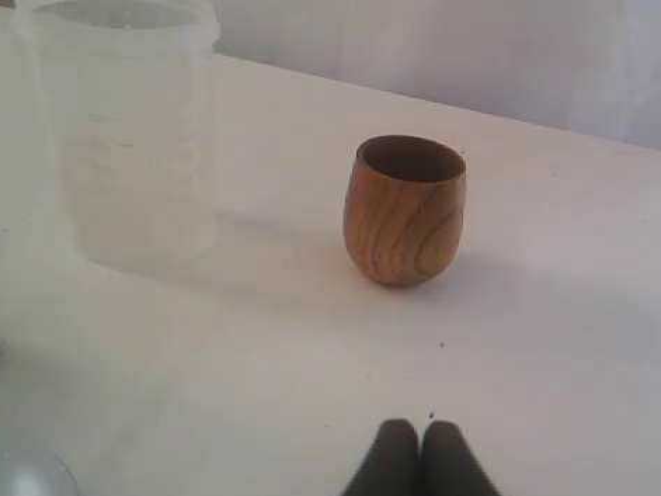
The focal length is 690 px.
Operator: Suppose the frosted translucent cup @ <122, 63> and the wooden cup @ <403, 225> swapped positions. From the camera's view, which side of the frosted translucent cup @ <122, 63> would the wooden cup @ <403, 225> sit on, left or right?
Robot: left
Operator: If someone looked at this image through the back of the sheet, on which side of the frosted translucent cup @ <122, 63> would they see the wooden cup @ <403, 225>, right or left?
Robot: left
